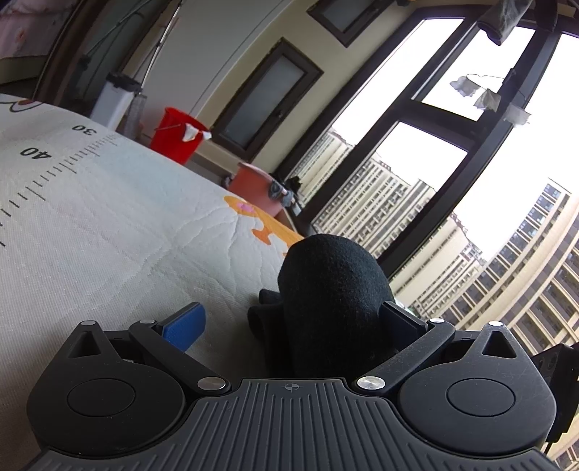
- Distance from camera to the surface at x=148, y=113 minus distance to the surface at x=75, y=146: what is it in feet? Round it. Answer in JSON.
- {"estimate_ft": 5}
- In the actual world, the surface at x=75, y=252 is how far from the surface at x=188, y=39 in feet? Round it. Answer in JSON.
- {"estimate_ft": 6}
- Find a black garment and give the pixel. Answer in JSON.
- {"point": [333, 290]}
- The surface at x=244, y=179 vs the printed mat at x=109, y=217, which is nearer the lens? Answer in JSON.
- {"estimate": "printed mat at x=109, y=217"}
